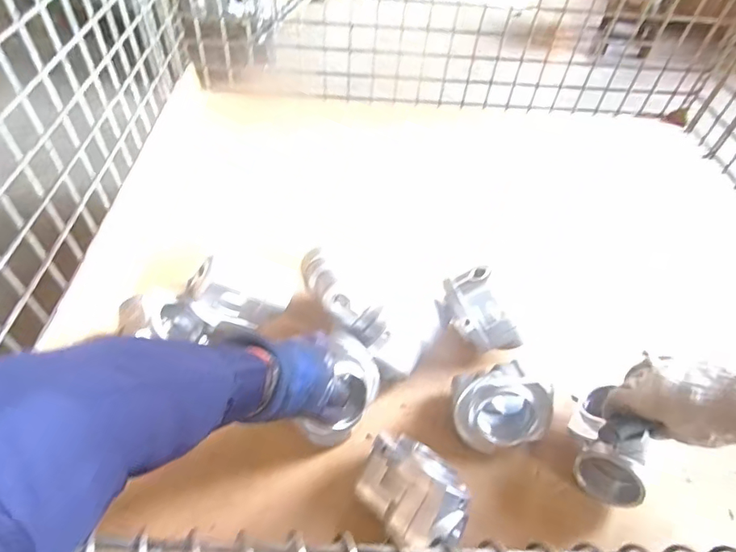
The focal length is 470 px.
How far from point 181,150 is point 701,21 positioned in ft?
3.647

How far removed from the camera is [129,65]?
0.769 metres

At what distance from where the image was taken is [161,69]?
2.946ft

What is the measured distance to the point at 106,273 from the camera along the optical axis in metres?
0.672

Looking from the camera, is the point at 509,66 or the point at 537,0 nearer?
the point at 537,0

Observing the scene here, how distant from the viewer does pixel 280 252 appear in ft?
3.193

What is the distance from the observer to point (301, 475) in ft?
1.754

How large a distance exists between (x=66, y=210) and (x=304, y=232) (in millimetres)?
494

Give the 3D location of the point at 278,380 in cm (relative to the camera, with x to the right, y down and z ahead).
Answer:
(-7.7, 9.0, 40.7)

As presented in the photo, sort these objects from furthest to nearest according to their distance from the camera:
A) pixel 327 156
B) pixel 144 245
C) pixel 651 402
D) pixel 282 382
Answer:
pixel 327 156
pixel 144 245
pixel 651 402
pixel 282 382

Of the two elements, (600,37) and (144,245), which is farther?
(600,37)

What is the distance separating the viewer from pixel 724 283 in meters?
0.907

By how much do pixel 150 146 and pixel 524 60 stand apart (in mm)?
811

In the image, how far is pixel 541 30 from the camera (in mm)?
1009

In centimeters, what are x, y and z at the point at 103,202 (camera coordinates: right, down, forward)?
(-38.8, -10.8, 69.1)

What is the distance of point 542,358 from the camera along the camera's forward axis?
1.057m

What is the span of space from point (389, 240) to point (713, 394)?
2.538 ft

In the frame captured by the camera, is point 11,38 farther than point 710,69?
No

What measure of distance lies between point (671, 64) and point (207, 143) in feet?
3.461

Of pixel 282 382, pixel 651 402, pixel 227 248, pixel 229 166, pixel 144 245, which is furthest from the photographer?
pixel 229 166

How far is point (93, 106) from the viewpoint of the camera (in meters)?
0.664

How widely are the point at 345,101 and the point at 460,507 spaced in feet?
3.061

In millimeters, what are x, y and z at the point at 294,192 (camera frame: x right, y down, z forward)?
(-168, -190, 1073)
